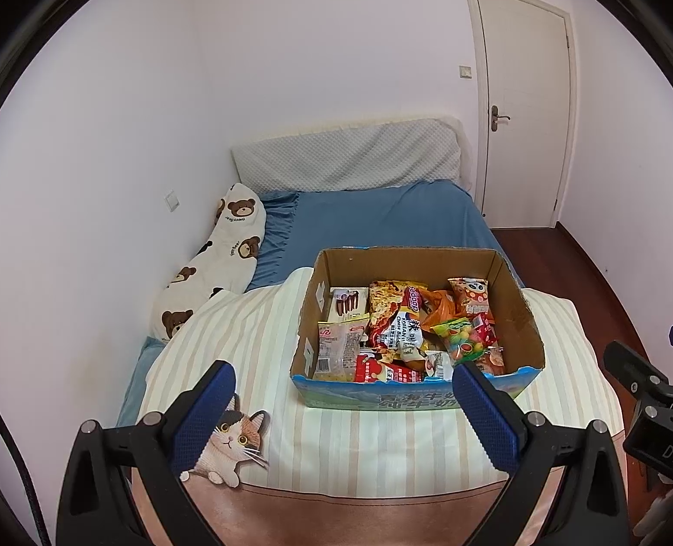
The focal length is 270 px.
hey which is further back, the spot at (250, 285) or the panda packet seen at (472, 292)
Answer in a sentence.
The spot at (250, 285), it's more distant.
The striped blanket seen at (362, 439) and the Korean noodle packet seen at (404, 329): which of them is farther from the lens? Answer in a sentence.
It's the Korean noodle packet.
Are the camera and the open cardboard box seen at (520, 301) separated by more than 0.8 meters? Yes or no?
no
